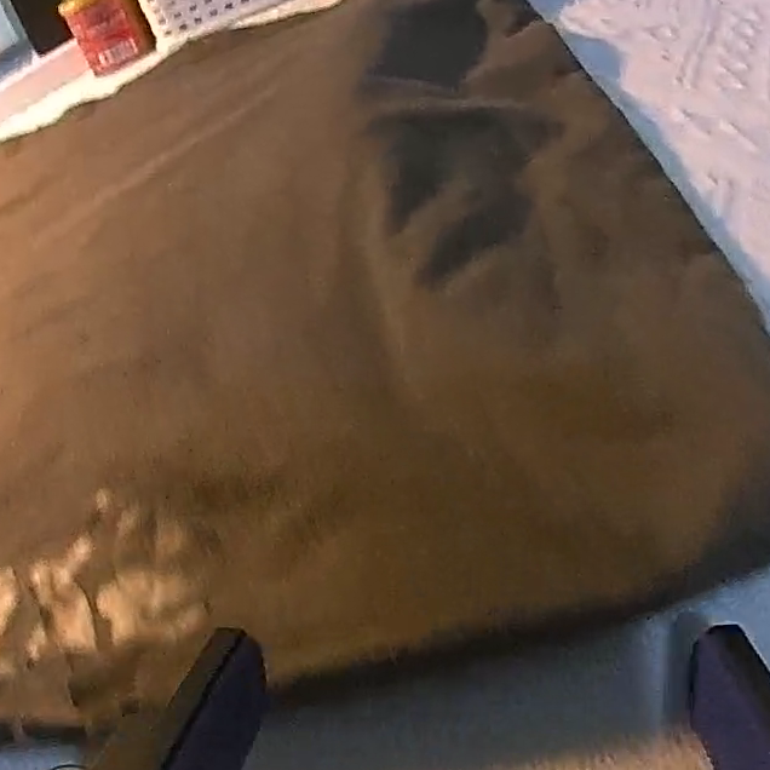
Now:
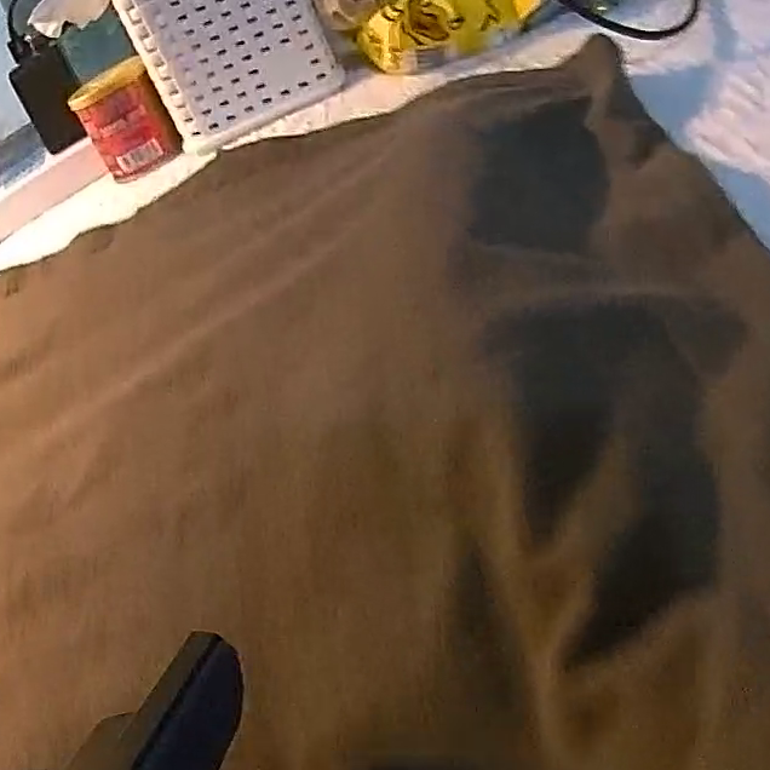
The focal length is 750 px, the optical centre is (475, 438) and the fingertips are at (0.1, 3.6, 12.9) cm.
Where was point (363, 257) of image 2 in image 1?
[292, 98]
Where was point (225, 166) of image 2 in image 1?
[190, 51]
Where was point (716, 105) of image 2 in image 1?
out of view
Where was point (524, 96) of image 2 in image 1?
out of view
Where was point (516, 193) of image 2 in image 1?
[413, 50]
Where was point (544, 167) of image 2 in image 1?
[437, 35]
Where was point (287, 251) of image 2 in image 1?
[235, 99]
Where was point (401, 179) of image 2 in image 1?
[326, 46]
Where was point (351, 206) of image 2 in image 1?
[286, 66]
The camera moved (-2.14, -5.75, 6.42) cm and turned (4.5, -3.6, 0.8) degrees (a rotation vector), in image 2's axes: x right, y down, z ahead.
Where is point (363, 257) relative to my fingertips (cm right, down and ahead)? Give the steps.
Same point in image 1: (292, 98)
Lens distortion: too large to triangulate
Estimated depth ≈ 20.4 cm
Right of the camera ≈ -3.1 cm
Down from the camera ≈ -5.1 cm
From the fingertips = (right, down, depth) - fingertips = (-3.1, -5.1, 20.4) - (0.1, 3.6, 12.9) = (-3.2, -8.7, 7.5) cm
Between the fingers? no
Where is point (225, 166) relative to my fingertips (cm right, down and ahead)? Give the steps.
Same point in image 1: (190, 51)
Lens distortion: too large to triangulate
Estimated depth ≈ 29.3 cm
Right of the camera ≈ -10.7 cm
Down from the camera ≈ -11.6 cm
From the fingertips = (right, down, depth) - fingertips = (-10.7, -11.6, 29.3) - (0.1, 3.6, 12.9) = (-10.8, -15.2, 16.4) cm
Between the fingers? no
